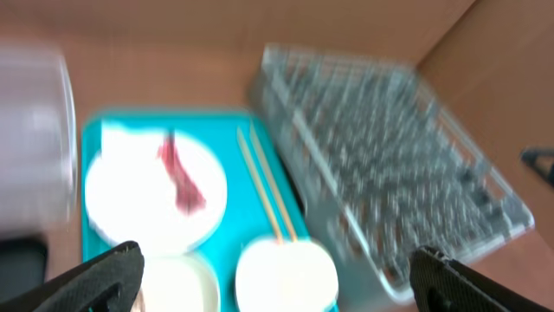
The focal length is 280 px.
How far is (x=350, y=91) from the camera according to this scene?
2.394 ft

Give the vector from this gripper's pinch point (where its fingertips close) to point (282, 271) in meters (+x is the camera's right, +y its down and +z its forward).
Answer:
(0.008, 0.129, 0.303)

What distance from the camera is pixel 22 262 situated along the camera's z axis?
0.302m

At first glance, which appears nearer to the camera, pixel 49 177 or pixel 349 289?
pixel 49 177

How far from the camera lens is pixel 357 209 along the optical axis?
537 mm

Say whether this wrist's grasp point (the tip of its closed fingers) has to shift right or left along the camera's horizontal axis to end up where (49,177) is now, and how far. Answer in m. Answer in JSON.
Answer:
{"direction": "left", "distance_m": 0.228}

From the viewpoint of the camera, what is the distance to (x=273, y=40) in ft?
2.289

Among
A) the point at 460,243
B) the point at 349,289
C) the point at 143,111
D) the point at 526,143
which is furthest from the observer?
the point at 526,143

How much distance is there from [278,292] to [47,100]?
0.422 metres

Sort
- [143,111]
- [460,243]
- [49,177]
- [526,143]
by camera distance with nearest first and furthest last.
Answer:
[49,177], [143,111], [460,243], [526,143]

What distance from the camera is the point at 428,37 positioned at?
882mm

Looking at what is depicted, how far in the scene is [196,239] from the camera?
0.381 meters

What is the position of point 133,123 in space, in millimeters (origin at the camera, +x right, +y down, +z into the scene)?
(-236, -55, 458)

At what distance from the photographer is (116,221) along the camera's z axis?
356 mm

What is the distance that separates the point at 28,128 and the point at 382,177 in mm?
612

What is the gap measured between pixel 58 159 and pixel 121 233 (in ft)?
0.448

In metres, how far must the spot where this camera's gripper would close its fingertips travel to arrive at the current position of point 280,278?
0.329

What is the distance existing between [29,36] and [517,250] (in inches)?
44.14

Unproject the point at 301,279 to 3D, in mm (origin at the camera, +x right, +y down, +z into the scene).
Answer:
(34, 177, 405)

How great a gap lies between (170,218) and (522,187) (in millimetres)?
913

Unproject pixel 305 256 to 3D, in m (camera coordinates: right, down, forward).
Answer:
(0.039, 0.143, 0.406)

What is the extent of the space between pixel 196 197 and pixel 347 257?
239 millimetres

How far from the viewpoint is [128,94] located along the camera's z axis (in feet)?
1.628

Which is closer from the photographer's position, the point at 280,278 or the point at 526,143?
the point at 280,278

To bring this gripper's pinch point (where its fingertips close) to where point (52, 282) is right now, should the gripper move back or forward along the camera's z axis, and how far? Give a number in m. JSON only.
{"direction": "back", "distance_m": 0.031}

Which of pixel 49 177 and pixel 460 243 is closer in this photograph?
pixel 49 177

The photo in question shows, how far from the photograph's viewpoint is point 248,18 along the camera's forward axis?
2.061ft
